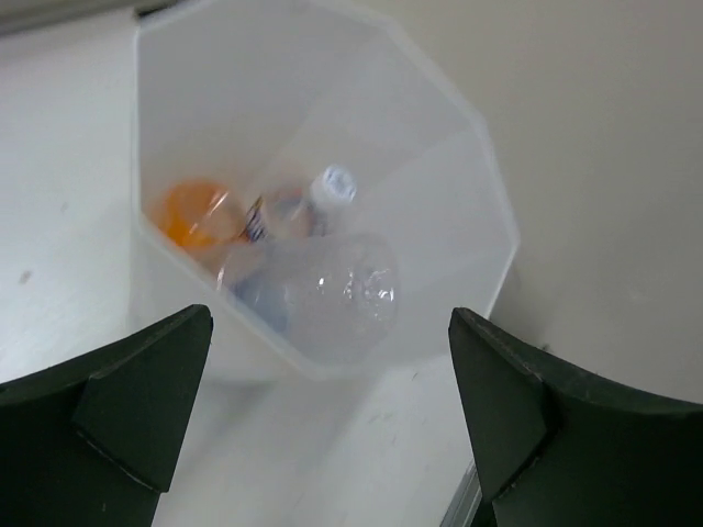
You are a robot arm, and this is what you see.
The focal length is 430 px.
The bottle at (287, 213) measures 4 centimeters across.
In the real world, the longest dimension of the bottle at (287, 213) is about 9 centimeters.
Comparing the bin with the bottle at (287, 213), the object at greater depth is the bottle.
